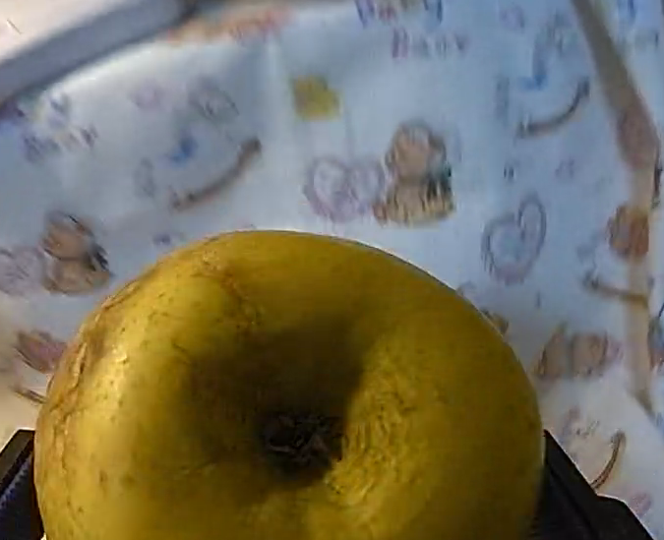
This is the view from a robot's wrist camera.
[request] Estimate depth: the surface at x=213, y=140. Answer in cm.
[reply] 20.2 cm
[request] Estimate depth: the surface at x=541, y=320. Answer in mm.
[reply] 241 mm
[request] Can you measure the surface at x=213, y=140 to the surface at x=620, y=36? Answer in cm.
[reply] 14.5 cm
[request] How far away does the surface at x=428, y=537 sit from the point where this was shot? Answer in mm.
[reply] 74 mm
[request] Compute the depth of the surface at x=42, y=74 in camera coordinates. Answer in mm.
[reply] 185 mm
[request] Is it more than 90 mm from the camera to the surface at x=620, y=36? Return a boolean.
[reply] True
